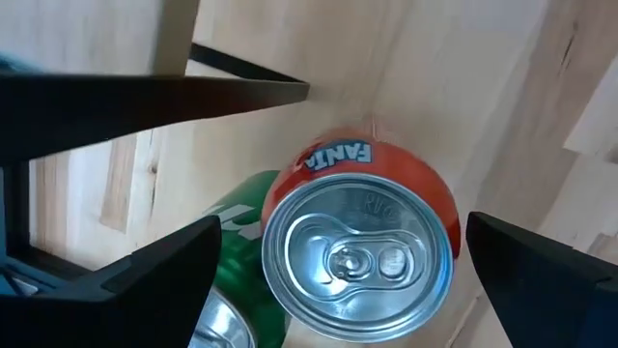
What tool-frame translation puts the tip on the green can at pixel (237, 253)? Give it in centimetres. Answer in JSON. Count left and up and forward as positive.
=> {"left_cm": 3.6, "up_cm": -0.6, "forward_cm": -0.4}
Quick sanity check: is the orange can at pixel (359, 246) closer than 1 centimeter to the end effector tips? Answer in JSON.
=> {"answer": false}
